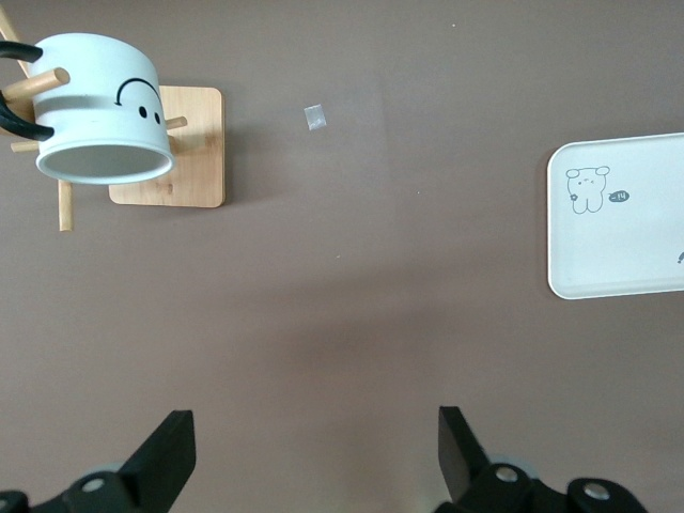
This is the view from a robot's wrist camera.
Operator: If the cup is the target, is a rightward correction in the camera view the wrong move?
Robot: yes
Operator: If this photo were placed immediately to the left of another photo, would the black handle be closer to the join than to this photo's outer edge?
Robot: no
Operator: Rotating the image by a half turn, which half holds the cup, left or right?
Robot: right
